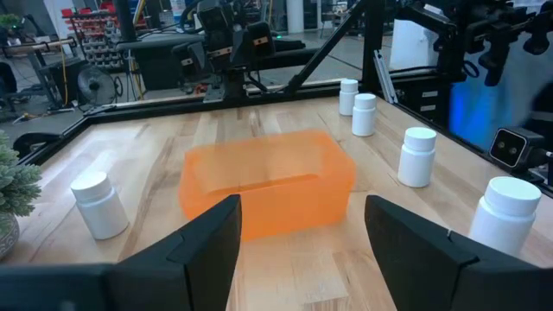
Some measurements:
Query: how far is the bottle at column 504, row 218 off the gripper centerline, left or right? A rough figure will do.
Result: 19 cm to the right.
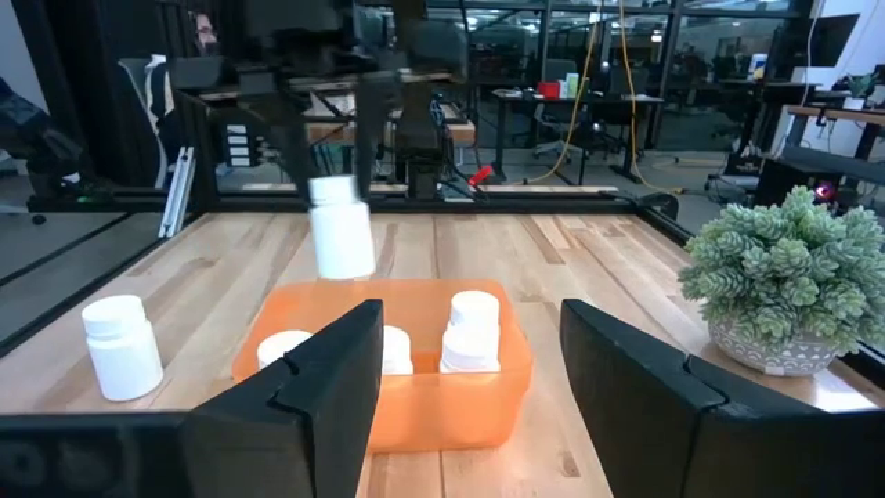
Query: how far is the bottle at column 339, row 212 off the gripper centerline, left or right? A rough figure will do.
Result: 8 cm to the left.
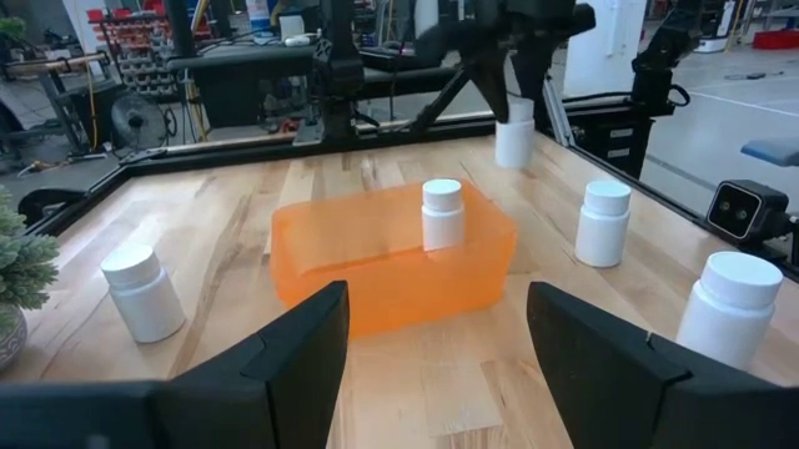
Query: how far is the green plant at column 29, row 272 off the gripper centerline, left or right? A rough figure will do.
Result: 30 cm to the left.
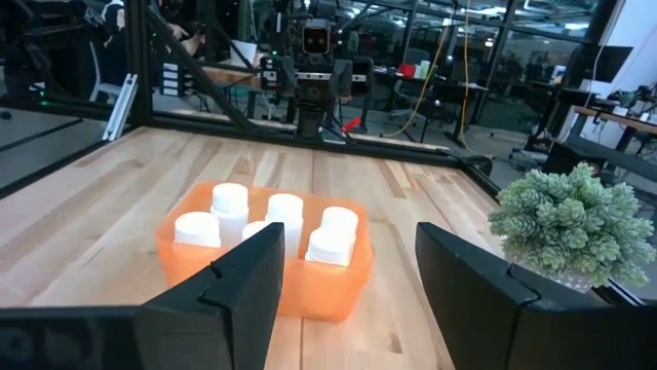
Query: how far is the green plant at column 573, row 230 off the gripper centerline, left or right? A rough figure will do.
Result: 24 cm to the right.
